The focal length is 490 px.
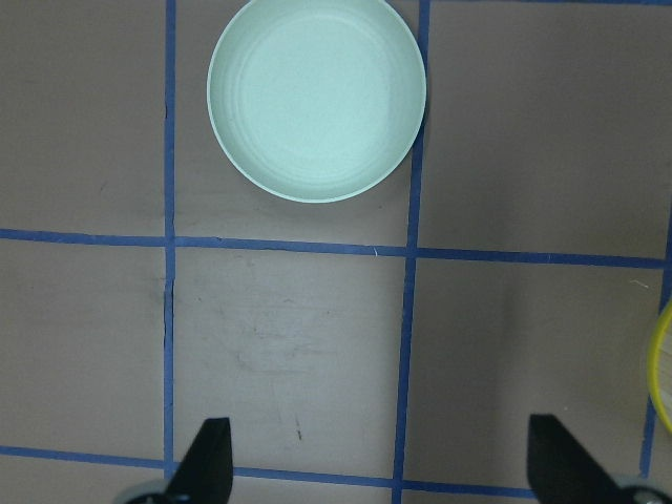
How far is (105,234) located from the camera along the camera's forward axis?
497 mm

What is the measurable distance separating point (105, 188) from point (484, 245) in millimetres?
381

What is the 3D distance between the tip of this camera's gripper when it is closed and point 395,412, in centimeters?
35.2

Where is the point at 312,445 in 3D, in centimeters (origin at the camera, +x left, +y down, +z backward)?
(2.7, 19.8, -50.4)

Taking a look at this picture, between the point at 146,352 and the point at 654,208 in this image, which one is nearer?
the point at 654,208

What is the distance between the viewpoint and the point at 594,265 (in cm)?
46.6

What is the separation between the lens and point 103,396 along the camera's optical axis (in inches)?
20.27

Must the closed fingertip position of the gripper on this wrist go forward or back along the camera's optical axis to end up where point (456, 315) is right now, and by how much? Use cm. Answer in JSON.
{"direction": "forward", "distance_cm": 31.9}

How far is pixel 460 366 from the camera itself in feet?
1.590

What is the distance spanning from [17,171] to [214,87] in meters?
0.230

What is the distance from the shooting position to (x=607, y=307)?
18.43 inches

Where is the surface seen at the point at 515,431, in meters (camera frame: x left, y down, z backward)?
(-0.176, 0.177, -0.487)

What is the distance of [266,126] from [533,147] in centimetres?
25.5

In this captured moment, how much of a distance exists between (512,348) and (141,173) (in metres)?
0.407

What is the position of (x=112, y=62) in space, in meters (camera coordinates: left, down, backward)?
(0.222, -0.189, -0.478)

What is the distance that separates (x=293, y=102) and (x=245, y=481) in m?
0.392

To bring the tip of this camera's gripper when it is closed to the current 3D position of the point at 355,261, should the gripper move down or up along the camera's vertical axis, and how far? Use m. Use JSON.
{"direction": "up", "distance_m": 0.050}

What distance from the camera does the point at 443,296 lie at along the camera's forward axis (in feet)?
1.570

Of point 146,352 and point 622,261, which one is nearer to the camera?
point 622,261

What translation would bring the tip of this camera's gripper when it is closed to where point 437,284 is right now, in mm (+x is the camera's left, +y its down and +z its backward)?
(-84, -28, -318)

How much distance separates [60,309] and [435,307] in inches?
15.23

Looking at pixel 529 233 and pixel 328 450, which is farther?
pixel 328 450

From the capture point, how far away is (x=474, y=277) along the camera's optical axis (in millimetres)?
475

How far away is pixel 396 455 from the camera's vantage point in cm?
49.9

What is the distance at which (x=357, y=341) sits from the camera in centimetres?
48.9
